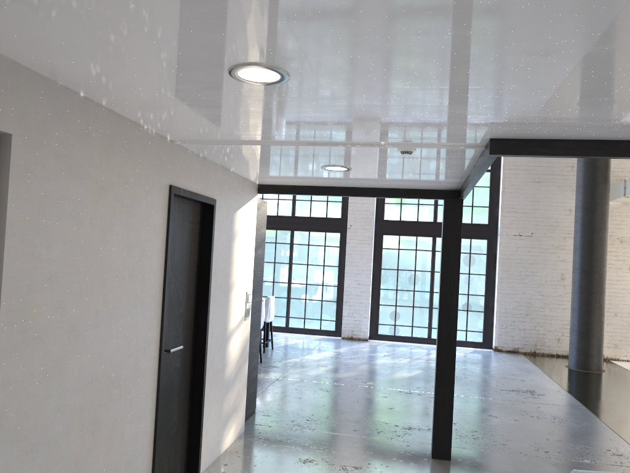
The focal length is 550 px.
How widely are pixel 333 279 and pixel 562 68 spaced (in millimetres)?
9964

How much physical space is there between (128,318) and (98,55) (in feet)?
4.77

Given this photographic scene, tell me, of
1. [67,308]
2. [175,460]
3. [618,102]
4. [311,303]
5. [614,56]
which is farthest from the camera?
[311,303]

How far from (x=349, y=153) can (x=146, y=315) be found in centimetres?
154

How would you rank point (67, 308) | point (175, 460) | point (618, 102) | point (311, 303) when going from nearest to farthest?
1. point (618, 102)
2. point (67, 308)
3. point (175, 460)
4. point (311, 303)

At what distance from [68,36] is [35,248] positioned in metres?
0.85

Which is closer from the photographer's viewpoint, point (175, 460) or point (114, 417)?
point (114, 417)

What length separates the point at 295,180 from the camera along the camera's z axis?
4.70 meters

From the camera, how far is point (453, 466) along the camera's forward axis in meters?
4.43

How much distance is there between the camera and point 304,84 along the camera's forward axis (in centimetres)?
208

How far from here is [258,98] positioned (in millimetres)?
2303

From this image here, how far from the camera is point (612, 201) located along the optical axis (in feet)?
33.7

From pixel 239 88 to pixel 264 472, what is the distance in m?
3.03

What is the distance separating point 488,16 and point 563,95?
78cm

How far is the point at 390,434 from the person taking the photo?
517 centimetres

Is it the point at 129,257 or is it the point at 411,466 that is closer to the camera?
the point at 129,257

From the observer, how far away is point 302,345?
10.2m

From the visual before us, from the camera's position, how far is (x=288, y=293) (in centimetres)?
1178

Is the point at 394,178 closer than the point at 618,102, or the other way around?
the point at 618,102

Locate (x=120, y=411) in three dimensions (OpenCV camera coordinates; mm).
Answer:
(-1013, 870, 2848)

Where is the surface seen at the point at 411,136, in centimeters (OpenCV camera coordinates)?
(50, -56, 283)

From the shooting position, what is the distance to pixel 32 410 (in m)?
2.18

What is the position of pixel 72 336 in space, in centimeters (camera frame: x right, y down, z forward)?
(-107, 40, 241)
